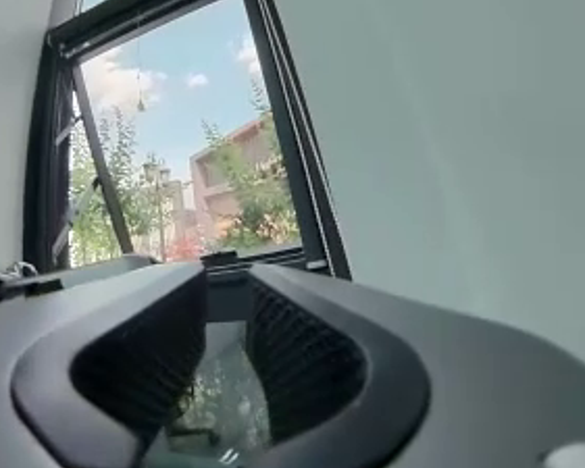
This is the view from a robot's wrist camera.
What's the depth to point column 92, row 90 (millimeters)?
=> roughly 780 mm
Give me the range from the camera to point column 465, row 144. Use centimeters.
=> roughly 26.5 cm
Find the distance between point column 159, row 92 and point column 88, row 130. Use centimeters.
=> roughly 27.9 cm
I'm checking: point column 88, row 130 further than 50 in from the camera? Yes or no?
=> no
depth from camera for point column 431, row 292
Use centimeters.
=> roughly 27.3 cm
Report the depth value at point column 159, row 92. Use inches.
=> roughly 29.3 in
